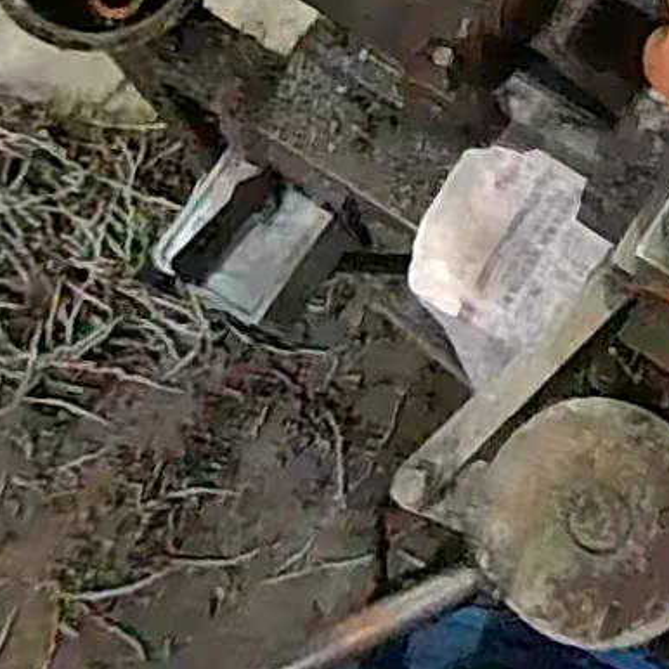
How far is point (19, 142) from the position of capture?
134.5 cm

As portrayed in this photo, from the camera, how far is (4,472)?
4.619 ft

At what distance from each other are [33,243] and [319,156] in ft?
2.406

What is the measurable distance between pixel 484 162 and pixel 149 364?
2.766 ft

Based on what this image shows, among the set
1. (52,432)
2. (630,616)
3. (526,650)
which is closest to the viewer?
(630,616)

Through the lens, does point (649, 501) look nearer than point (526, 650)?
Yes

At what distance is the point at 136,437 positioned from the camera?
1.394 meters

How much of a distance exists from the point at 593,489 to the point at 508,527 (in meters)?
0.040

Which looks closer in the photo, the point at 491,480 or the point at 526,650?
the point at 491,480

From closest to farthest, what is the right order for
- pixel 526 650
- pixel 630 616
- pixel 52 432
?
pixel 630 616, pixel 526 650, pixel 52 432

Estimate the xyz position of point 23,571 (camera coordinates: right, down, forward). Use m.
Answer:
(-0.362, 0.272, 1.392)

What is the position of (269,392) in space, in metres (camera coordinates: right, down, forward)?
(-0.077, 0.068, 1.377)

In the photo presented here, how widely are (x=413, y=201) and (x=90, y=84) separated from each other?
0.847m

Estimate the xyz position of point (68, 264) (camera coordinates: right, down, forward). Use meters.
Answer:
(-0.321, -0.092, 1.350)

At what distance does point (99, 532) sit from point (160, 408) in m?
0.160

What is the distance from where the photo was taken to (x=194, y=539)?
1368mm

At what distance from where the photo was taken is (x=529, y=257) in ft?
2.047

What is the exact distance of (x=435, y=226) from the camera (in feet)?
2.155

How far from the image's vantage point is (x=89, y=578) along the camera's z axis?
4.529ft

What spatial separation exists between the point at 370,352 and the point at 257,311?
2.089 ft

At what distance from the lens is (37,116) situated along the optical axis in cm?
137.6

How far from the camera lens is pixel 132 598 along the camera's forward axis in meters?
1.372

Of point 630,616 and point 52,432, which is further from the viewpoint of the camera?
point 52,432
